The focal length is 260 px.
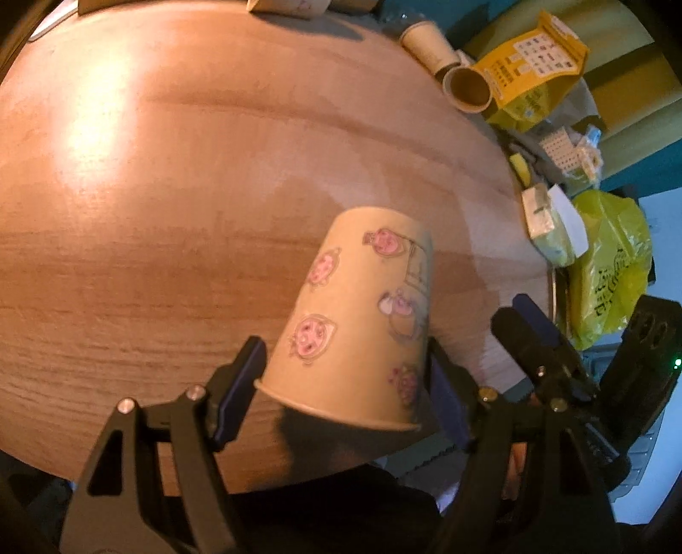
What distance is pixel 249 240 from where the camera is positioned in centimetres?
13.6

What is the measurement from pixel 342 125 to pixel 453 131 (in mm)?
179

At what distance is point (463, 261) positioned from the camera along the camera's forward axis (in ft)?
0.729

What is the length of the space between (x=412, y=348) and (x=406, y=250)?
3.8 centimetres

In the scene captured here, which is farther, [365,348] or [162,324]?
[162,324]

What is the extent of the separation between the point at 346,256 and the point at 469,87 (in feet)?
1.261

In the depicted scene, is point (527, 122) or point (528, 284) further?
point (527, 122)

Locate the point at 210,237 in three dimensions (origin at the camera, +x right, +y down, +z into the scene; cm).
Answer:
(-7.0, -2.1, 12.6)

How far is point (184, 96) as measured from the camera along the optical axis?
0.125 metres

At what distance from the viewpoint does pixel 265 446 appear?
0.118 metres

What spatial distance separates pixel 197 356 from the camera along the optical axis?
0.112 m

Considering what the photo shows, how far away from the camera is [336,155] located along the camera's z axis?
0.176m

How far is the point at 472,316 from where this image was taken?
21.6 centimetres

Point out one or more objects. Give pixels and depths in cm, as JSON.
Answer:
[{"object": "table", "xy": [148, 191], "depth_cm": 11.1}, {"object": "paper cup", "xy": [358, 307], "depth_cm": 8.6}]

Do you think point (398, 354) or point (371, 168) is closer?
point (398, 354)

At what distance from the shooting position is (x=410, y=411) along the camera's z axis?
0.078 meters

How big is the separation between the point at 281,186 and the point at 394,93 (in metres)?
0.194

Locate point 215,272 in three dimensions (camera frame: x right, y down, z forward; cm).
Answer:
(-6.5, -0.2, 12.5)
